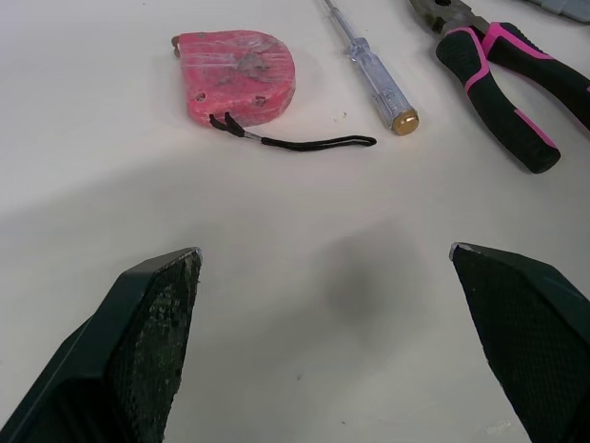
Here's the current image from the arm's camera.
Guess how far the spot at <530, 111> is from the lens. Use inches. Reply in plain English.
The camera is separated from the spot at <530, 111> by 7.6 in.
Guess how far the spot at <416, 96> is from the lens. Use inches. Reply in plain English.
The camera is separated from the spot at <416, 96> by 7.6 in.
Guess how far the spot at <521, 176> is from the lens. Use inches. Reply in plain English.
The camera is separated from the spot at <521, 176> by 6.7 in.
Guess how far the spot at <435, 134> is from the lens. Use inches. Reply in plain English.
The camera is separated from the spot at <435, 134> by 7.1 in.
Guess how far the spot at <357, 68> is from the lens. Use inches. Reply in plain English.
The camera is separated from the spot at <357, 68> by 8.0 in.
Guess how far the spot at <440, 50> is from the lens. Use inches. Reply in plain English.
The camera is separated from the spot at <440, 50> by 8.2 in.
